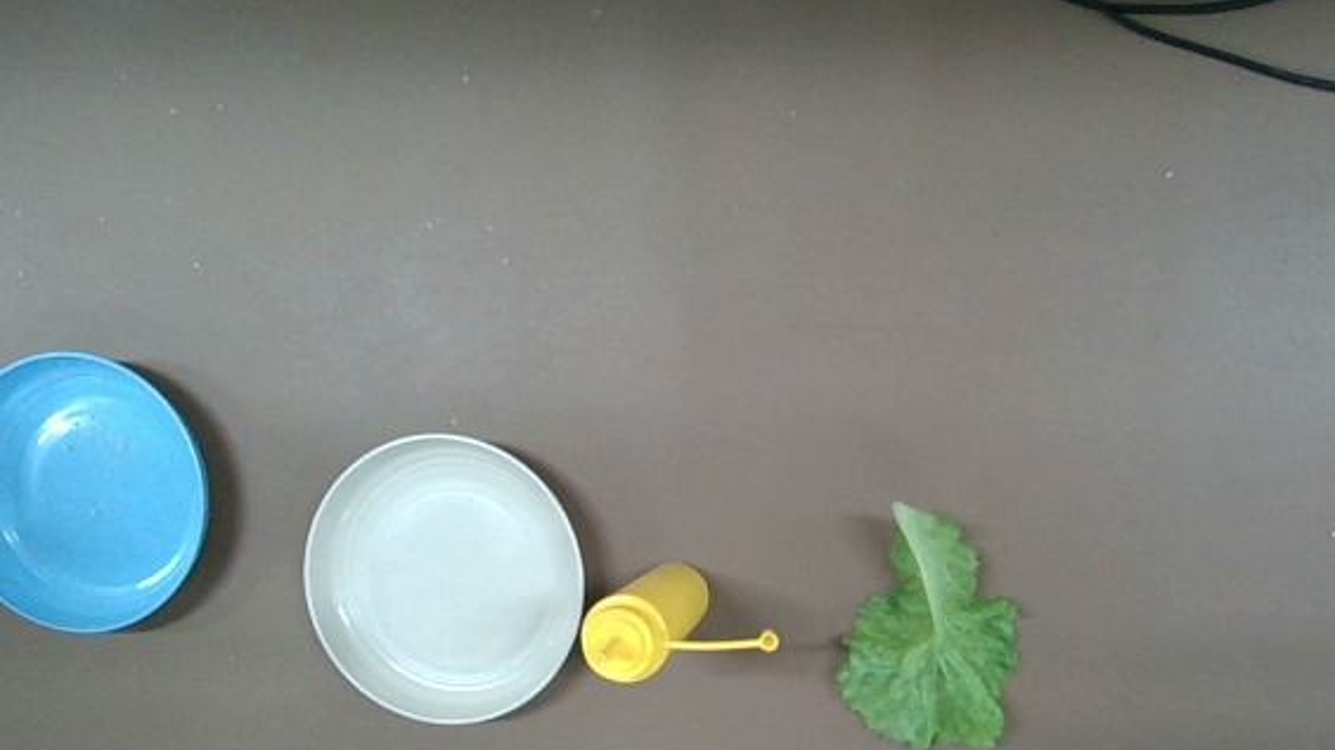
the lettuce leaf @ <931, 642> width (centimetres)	10.7
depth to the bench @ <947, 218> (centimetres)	58.7
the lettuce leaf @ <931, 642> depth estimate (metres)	0.590
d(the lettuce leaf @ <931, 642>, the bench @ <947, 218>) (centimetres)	27.2
